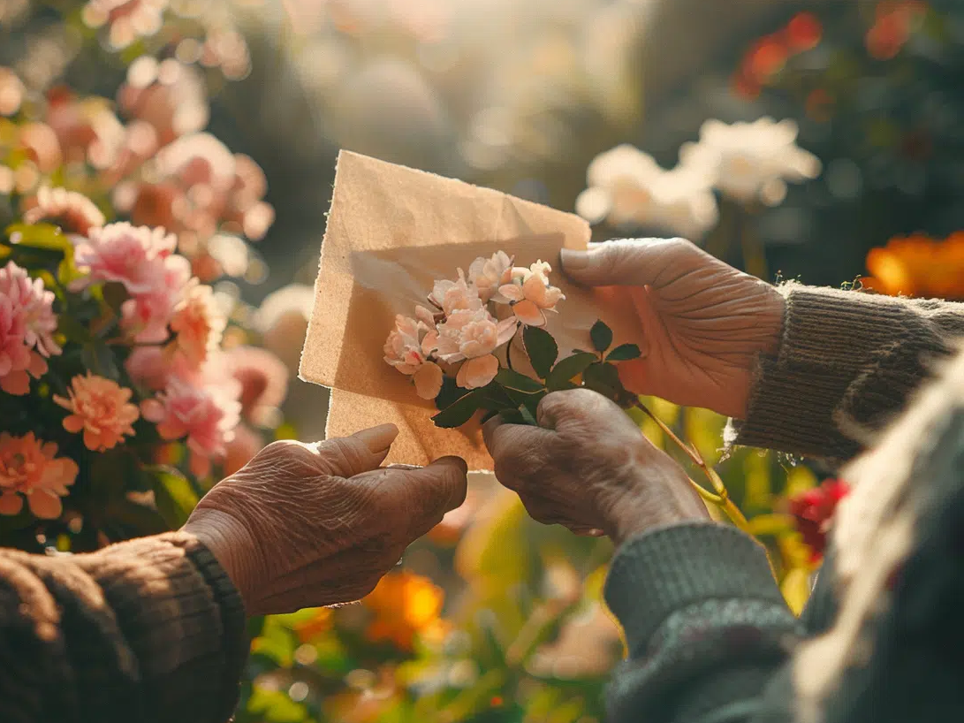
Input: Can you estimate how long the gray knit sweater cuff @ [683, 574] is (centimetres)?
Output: 8.7 centimetres.
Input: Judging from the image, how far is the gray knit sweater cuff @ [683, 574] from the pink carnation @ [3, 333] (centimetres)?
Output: 43.7 centimetres.
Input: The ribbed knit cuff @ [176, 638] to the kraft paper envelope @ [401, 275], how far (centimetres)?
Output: 32.7 centimetres.
